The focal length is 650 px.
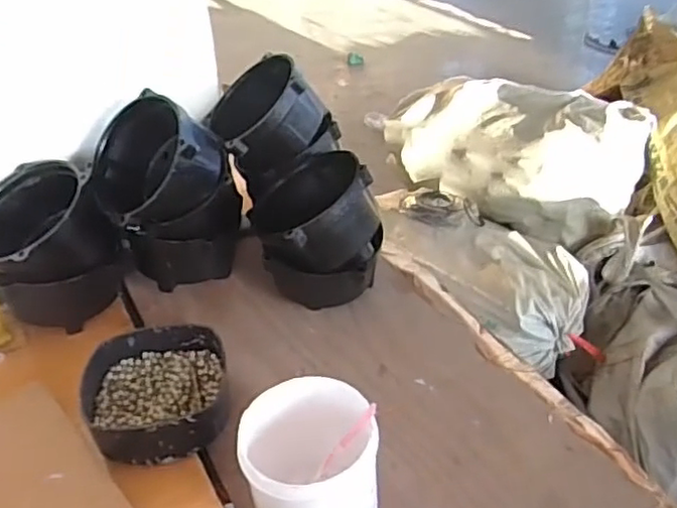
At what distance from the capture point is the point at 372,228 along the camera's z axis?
65.4cm

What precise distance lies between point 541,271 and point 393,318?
83.4cm

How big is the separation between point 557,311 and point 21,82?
108.4 cm

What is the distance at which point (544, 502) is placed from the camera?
51.0 centimetres

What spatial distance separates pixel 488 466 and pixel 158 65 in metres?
0.55

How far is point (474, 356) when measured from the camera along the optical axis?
0.65m

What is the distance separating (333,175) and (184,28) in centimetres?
23.7

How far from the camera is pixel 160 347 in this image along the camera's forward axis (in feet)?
2.04

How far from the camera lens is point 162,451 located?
1.753 ft

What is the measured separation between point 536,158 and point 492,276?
37.3 cm

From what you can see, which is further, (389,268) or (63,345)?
(389,268)

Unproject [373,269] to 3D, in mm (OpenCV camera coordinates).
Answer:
(40, 18, 726)

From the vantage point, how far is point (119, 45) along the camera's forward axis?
735 millimetres

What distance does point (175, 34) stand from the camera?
2.431 ft

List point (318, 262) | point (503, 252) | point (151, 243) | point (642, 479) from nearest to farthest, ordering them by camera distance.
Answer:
point (642, 479), point (318, 262), point (151, 243), point (503, 252)

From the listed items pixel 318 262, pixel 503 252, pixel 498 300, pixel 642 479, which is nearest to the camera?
pixel 642 479

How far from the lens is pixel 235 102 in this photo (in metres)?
0.77

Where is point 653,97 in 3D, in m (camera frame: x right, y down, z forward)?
(0.839, -0.417, 1.683)

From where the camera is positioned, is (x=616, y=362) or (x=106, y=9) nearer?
(x=106, y=9)

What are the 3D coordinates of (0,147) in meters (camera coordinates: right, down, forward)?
(-0.363, -0.114, 0.724)

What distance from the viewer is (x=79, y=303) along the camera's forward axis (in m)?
0.71

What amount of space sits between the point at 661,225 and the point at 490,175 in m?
0.44
